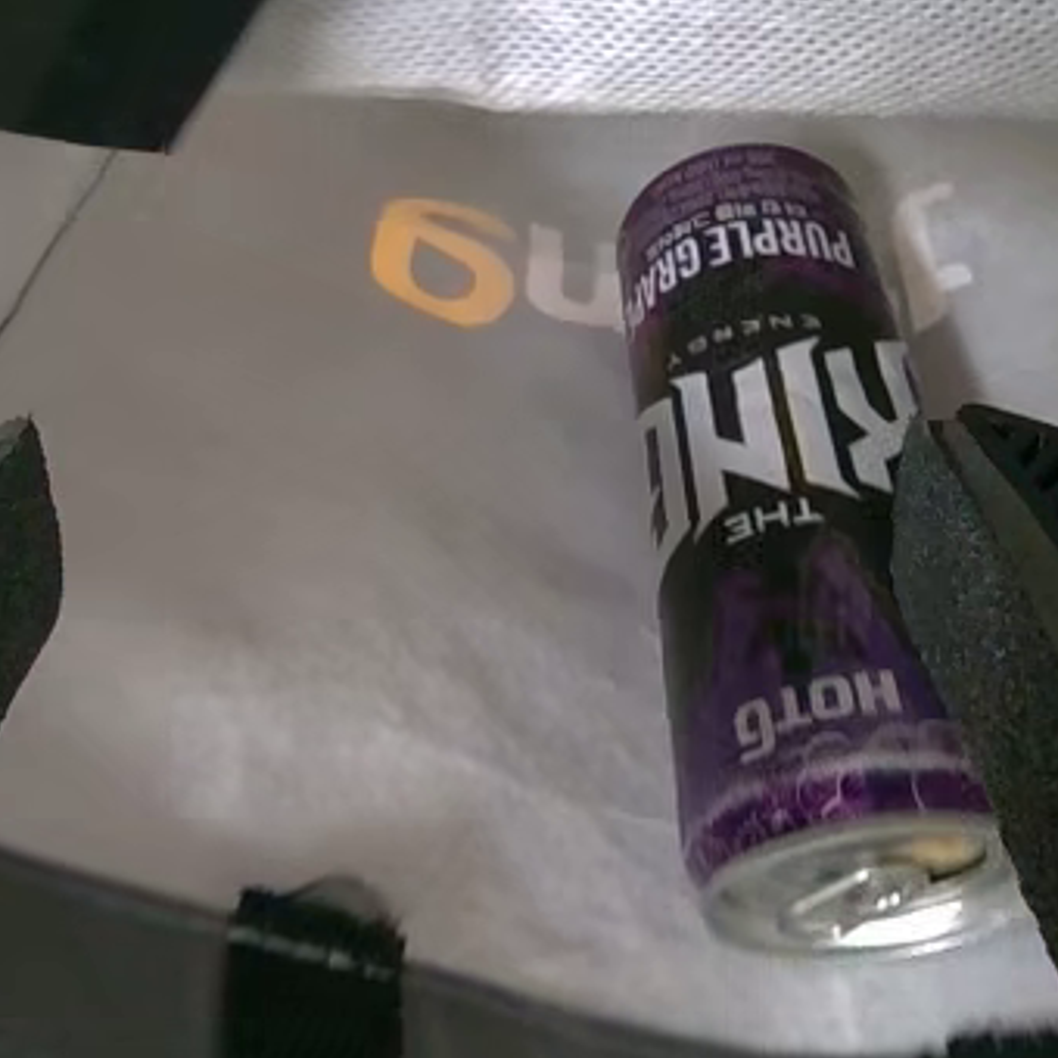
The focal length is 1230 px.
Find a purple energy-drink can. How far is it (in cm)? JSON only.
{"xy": [788, 527], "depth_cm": 20.5}
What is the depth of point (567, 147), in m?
0.338
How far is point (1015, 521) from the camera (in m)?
0.094
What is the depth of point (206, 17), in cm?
10.9
